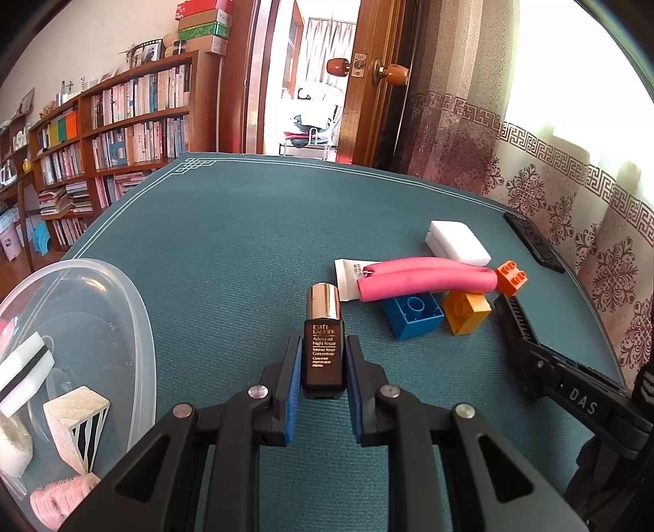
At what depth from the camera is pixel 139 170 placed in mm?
976

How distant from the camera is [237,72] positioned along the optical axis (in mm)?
835

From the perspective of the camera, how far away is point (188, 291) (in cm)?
17.7

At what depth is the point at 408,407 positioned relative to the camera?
2.73 inches

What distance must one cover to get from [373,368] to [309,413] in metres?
0.057

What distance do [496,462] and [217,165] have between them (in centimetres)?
48.8

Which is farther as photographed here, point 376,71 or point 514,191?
point 514,191

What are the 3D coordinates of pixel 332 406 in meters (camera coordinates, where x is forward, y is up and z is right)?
(0.130, -0.072, 0.006)

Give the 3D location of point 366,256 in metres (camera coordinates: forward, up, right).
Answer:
(0.233, 0.021, 0.041)

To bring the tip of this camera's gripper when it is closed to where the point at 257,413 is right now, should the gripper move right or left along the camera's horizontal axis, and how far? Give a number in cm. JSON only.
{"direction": "left", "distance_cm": 2.0}

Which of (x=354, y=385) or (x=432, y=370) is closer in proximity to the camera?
(x=354, y=385)

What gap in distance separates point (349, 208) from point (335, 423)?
246 millimetres

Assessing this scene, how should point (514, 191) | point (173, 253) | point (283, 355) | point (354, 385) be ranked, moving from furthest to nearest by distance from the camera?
point (514, 191), point (173, 253), point (283, 355), point (354, 385)

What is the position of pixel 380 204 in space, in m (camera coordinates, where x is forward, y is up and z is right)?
(0.325, 0.103, 0.080)

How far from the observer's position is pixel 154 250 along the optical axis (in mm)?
206

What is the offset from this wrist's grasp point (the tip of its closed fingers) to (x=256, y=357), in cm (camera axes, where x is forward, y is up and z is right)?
(1.7, -1.3, -4.0)

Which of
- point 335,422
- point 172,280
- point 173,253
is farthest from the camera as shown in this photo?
point 173,253

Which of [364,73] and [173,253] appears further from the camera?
[364,73]

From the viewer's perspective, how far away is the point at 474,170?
1.760ft

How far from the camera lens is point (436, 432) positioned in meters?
0.063

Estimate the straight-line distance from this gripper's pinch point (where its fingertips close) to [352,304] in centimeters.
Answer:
6.3

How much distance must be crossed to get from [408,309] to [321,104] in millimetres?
4112

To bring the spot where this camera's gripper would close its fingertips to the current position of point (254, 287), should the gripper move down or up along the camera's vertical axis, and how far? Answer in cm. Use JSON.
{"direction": "up", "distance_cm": 2.9}

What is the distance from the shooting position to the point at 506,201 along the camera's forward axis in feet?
1.525

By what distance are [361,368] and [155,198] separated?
13.75 inches

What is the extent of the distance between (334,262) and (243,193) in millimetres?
173

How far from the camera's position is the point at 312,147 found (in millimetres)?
2669
